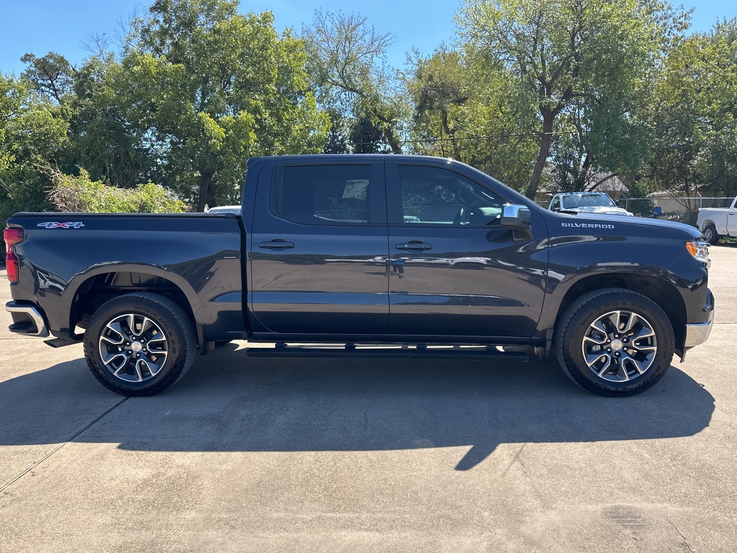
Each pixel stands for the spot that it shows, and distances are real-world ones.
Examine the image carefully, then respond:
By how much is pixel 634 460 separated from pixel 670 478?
278 millimetres

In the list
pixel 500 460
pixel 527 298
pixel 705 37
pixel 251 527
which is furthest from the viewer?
pixel 705 37

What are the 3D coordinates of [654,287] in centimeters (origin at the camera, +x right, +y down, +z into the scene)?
(248, 10, 527)

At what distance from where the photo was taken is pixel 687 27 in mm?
40999

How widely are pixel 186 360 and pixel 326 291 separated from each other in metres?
1.35

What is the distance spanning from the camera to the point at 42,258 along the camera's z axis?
16.7ft

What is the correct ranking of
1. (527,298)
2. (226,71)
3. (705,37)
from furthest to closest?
(705,37) > (226,71) > (527,298)

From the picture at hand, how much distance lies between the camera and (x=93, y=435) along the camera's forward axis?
4.36 metres

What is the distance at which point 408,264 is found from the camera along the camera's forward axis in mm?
4955

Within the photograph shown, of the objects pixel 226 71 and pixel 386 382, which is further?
pixel 226 71

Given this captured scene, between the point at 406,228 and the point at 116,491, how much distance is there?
9.36ft

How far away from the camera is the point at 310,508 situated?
130 inches

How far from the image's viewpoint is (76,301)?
5.36 metres

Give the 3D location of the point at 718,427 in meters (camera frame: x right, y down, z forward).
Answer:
(2.53, 1.10, 4.40)

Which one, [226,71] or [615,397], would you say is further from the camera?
[226,71]

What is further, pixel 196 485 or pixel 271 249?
pixel 271 249

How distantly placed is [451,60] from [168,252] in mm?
36398

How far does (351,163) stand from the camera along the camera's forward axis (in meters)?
5.21

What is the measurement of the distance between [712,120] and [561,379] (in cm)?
3499

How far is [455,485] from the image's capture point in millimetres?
3557

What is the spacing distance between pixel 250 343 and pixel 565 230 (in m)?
4.07

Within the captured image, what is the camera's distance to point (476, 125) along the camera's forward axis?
1482 inches

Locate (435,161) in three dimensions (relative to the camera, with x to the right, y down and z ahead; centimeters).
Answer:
(56, -97, 512)
